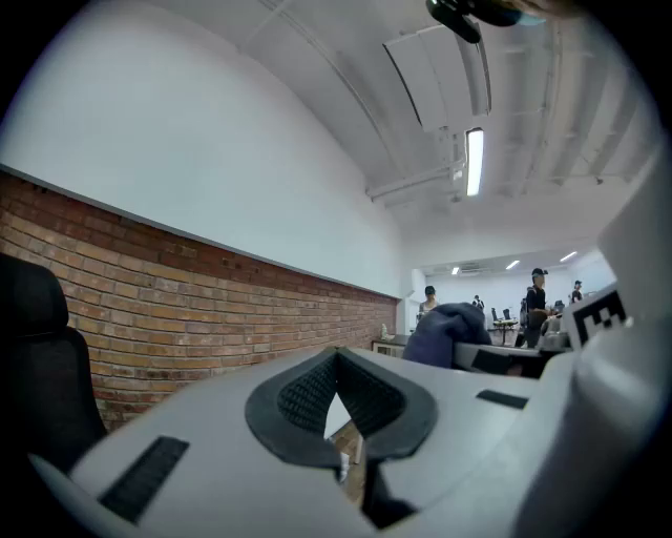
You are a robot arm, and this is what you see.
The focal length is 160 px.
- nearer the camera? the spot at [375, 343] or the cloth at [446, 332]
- the cloth at [446, 332]
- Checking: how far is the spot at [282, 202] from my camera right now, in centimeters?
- 94.4 centimeters
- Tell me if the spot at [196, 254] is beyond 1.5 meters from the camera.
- no
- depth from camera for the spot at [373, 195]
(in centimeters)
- 216.3 centimeters
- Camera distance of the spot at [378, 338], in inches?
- 87.0 inches
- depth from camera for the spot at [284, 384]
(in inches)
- 2.4 inches
